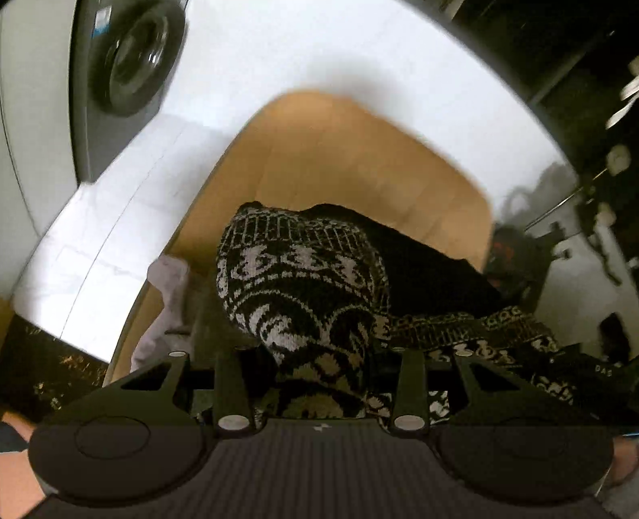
Ranking pixel (141, 52) and pixel (294, 118) by distance from the camera, which comes out farther?
1: pixel (141, 52)
2: pixel (294, 118)
1
Estimate depth: pixel (150, 242).
1: 1425 millimeters
2: 935 millimeters
3: 2171 millimeters
2
When you look at this photo, can you tell me which of the two, pixel (565, 321) or pixel (263, 136), is positioned farther away from the camera that took it?
1: pixel (565, 321)
2: pixel (263, 136)
1
How much extra depth does pixel (442, 106) have over pixel (425, 220)?
1: 371 millimeters
2: 784 millimeters
2
Could you work out the distance between pixel (442, 106) and pixel (263, 136)?
1: 607 millimeters
2: 2393 millimeters
3: 1205 millimeters
3
I want to know how far pixel (565, 321) is from pixel (150, 242).
1: 3664 millimeters
2: 6235 millimeters
3: 10610 millimeters
4: 2153 millimeters
4
